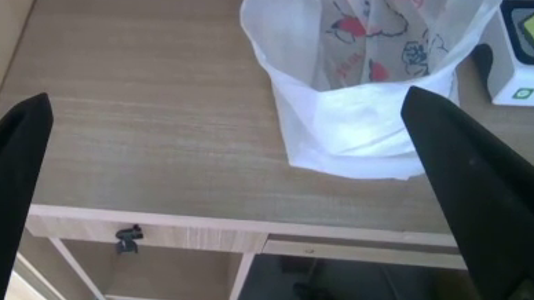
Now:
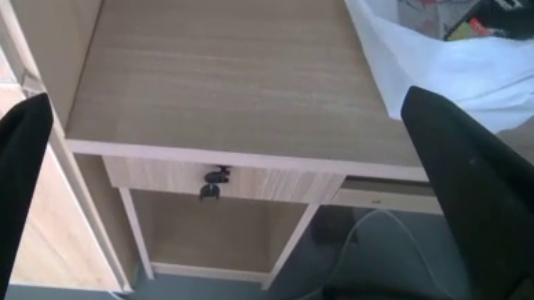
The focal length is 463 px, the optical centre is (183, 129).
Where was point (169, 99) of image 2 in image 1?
[77, 151]
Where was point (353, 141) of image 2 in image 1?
[268, 194]
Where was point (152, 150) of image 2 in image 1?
[53, 209]
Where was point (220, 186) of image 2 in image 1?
[137, 241]
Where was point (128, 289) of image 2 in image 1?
out of view
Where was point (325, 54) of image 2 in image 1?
[248, 95]
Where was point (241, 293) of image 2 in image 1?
out of view
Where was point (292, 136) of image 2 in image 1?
[204, 191]
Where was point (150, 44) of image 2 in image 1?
[64, 88]
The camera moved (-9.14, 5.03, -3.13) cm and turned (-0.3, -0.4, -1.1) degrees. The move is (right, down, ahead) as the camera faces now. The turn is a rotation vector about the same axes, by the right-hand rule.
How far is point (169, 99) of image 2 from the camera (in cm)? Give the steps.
In image 1: (77, 151)
Lens distortion: small
Without the rotation = (77, 151) rotated by (0.3, 0.4, 1.1) degrees = (80, 147)
Disparity in x = 80 - 169 = -89 px
Pixels from centre = 80 - 183 = -103 px
Depth = (focal length · move right - pixels from centre · move ahead) / disparity = (463 · (-9.14) - (-103) · (-3.13)) / (-89) = (-4231.82 - 322.39) / (-89) = -4554.21 / (-89) = 51.2 cm
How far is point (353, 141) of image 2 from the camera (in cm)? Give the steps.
In image 1: (268, 194)
Lens distortion: small
Without the rotation = (268, 194) rotated by (0.3, 0.4, 1.1) degrees = (270, 193)
Disparity in x = 270 - 353 = -83 px
Pixels from centre = 270 - 183 = 87 px
Depth = (focal length · move right - pixels from centre · move ahead) / disparity = (463 · (-9.14) - 87 · (-3.13)) / (-83) = (-4231.82 - (-272.31)) / (-83) = -3959.51 / (-83) = 47.7 cm
